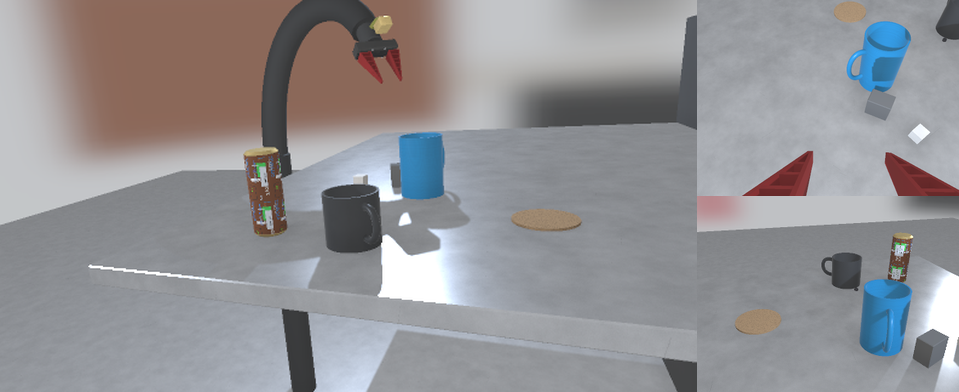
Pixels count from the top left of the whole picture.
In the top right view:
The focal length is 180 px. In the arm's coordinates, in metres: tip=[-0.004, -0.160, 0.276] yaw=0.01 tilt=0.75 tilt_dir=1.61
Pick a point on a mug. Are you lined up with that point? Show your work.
Mug: pixel (879, 61)
Spot straight below the gripper: (843, 191)
Offset right in the image ≈ 0.063 m
Offset up in the image ≈ 0.214 m
Image right, in the arm's axes = (cos(yaw), sin(yaw)) = (cos(0.01), sin(0.01)) = (1.000, 0.010)
Image up, in the arm's axes = (-sin(yaw), cos(yaw)) = (-0.010, 1.000)
Move = offset right * image right + offset up * image up = 0.063 * (1.000, 0.010) + 0.214 * (-0.010, 1.000) = (0.061, 0.215) m
New position = tip + move = (-0.004, -0.160) + (0.061, 0.215) = (0.057, 0.055) m
Distance to move = sqrt(0.061^2 + 0.215^2) = 0.223 m
Lined up (within 0.02 m)? 0.223 >= 0.02, so no
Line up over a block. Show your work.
Block: pixel (879, 104)
Spot straight below the gripper: (843, 191)
Offset right in the image ≈ 0.068 m
Offset up in the image ≈ 0.151 m
Image right, in the arm's axes = (cos(yaw), sin(yaw)) = (cos(0.01), sin(0.01)) = (1.000, 0.010)
Image up, in the arm's axes = (-sin(yaw), cos(yaw)) = (-0.010, 1.000)
Move = offset right * image right + offset up * image up = 0.068 * (1.000, 0.010) + 0.151 * (-0.010, 1.000) = (0.066, 0.152) m
New position = tip + move = (-0.004, -0.160) + (0.066, 0.152) = (0.062, -0.008) m
Distance to move = sqrt(0.066^2 + 0.152^2) = 0.166 m
Lined up before moving (within 0.02 m)? 0.166 >= 0.02, so no
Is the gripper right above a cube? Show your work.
Cube: pixel (919, 134)
Spot straight below the gripper: (843, 191)
Offset right in the image ≈ 0.141 m
Offset up in the image ≈ 0.101 m
Image right, in the arm's axes = (cos(yaw), sin(yaw)) = (cos(0.01), sin(0.01)) = (1.000, 0.010)
Image up, in the arm's axes = (-sin(yaw), cos(yaw)) = (-0.010, 1.000)
Move = offset right * image right + offset up * image up = 0.141 * (1.000, 0.010) + 0.101 * (-0.010, 1.000) = (0.140, 0.102) m
New position = tip + move = (-0.004, -0.160) + (0.140, 0.102) = (0.136, -0.058) m
Distance to move = sqrt(0.140^2 + 0.102^2) = 0.173 m
Lined up (within 0.02 m)? 0.173 >= 0.02, so no
